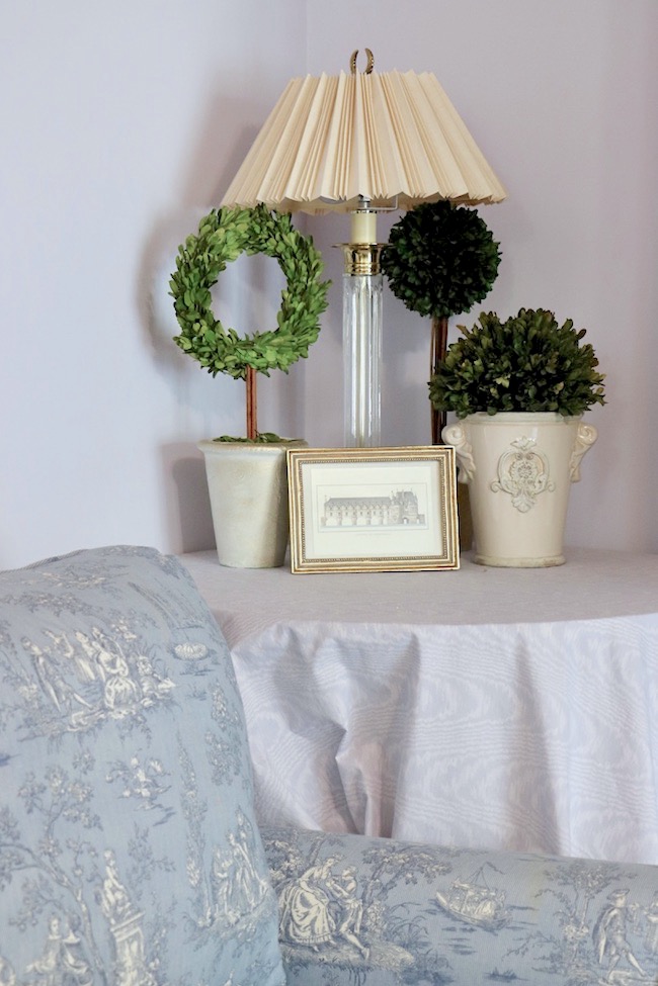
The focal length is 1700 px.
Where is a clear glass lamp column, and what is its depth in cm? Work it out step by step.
Location: (361, 333)
Edges: (361, 211), (361, 446)
Size in the image = 446 − 211 = 235 px
Real size ≈ 31.9 cm
Depth = focal length × real size / size in the image = 1700 × 31.9 / 235 = 230.8 cm
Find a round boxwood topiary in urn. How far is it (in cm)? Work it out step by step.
Location: (518, 430)
Edges: (518, 565), (522, 308)
Size in the image = √((522 − 518)² + (565 − 308)²) = 257 px
Real size ≈ 33.2 cm
Depth = focal length × real size / size in the image = 1700 × 33.2 / 257 = 219.6 cm
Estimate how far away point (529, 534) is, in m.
2.22
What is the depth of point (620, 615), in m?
1.93
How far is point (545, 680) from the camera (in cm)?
188.8
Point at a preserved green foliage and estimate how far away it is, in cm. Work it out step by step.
Location: (208, 270)
Edges: (244, 377), (250, 209)
Size in the image = √((250 − 244)² + (377 − 209)²) = 168 px
Real size ≈ 22.2 cm
Depth = focal length × real size / size in the image = 1700 × 22.2 / 168 = 224.6 cm
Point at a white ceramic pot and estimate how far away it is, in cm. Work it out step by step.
Location: (519, 483)
Edges: (517, 566), (519, 413)
Size in the image = √((519 − 517)² + (566 − 413)²) = 153 px
Real size ≈ 20.0 cm
Depth = focal length × real size / size in the image = 1700 × 20.0 / 153 = 222.2 cm
